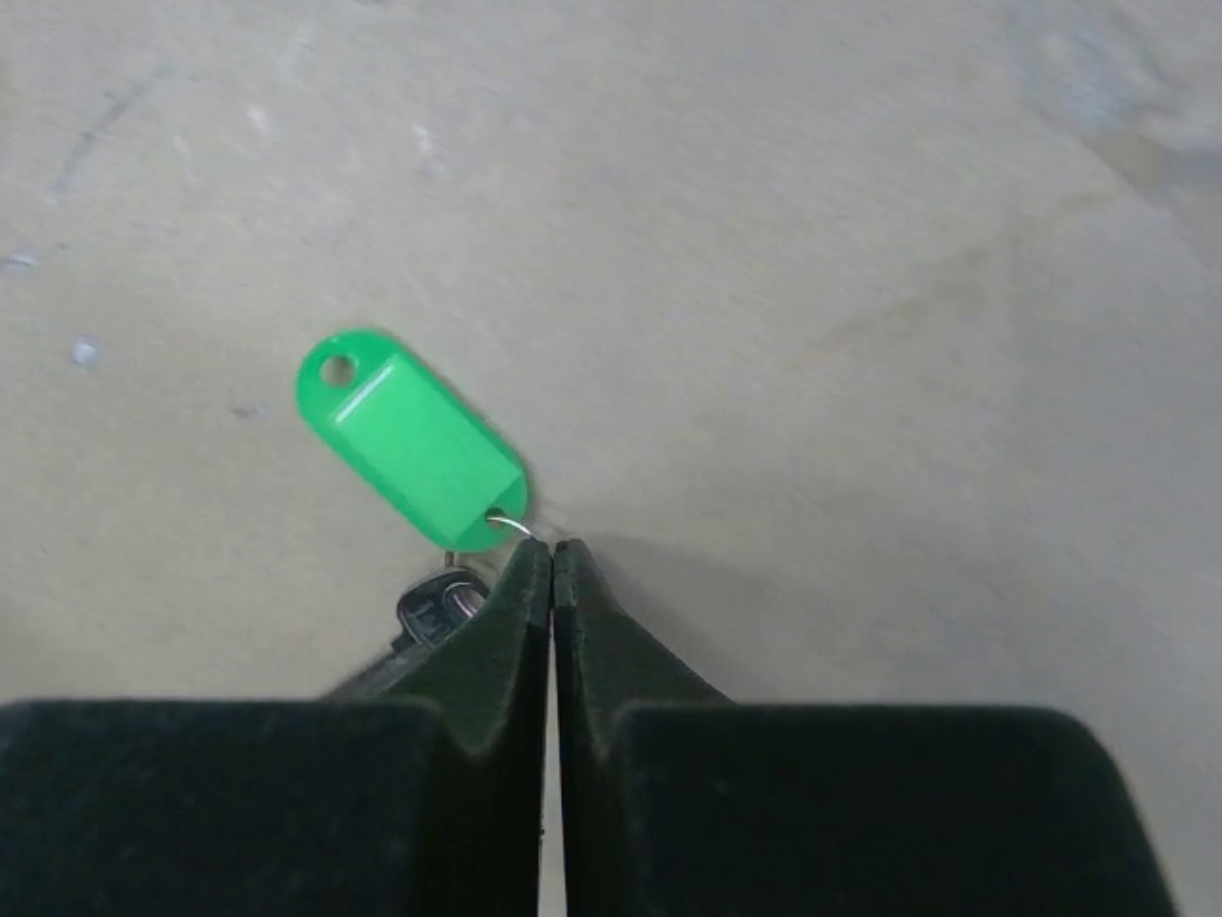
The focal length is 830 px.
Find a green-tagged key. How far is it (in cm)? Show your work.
Location: (380, 405)
Edge pixels: (314, 348), (492, 512)
Apparent size = √((492 − 314)² + (512 − 348)²) = 242 px
Real size ≈ 4.6 cm
Depth = focal length × real size / apparent size = 830 × 4.6 / 242 = 15.8 cm
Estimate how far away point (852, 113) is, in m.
0.132
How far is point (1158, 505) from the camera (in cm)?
13.7
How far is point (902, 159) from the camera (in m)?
0.132
